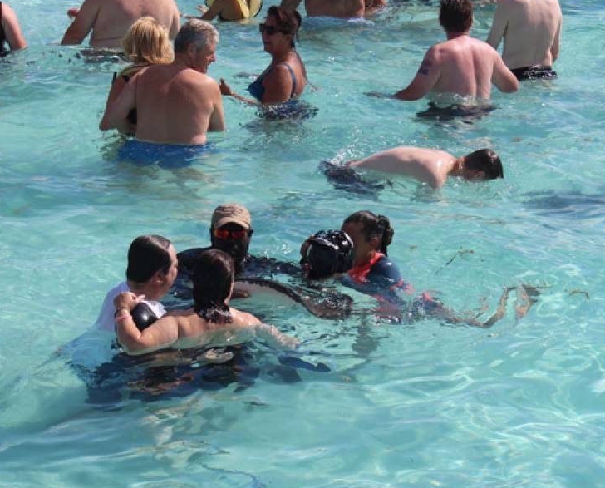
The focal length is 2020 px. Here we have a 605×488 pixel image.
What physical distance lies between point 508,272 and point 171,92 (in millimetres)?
3257

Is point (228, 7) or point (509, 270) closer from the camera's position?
point (509, 270)

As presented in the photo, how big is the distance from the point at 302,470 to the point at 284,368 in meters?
1.28

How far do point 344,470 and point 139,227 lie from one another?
546 centimetres

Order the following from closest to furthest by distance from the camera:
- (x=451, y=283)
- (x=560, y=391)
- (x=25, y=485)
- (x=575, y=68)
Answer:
(x=25, y=485), (x=560, y=391), (x=451, y=283), (x=575, y=68)

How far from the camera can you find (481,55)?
1779cm

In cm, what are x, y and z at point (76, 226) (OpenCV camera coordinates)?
(-162, -13, 1449)

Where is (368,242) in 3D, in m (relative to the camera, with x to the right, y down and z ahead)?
(0.38, -0.01, 11.56)

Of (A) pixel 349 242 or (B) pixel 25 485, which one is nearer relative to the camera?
(B) pixel 25 485

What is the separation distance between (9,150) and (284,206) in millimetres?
3065

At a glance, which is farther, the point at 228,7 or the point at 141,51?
the point at 228,7

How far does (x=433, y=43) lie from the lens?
76.2 feet

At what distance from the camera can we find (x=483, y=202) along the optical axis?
50.8 feet

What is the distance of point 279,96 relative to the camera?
1693 centimetres

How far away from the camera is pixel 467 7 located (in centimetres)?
1726

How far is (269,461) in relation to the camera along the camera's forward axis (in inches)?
368

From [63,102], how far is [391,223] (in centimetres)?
557

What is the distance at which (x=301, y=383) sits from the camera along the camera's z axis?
34.5 feet

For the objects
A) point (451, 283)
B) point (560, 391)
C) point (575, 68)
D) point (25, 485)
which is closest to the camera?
point (25, 485)

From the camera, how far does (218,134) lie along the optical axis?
1744 cm

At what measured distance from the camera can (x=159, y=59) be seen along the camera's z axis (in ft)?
49.8

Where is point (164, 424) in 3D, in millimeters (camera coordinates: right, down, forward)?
(-655, 854, 9565)

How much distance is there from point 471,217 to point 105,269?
301 cm
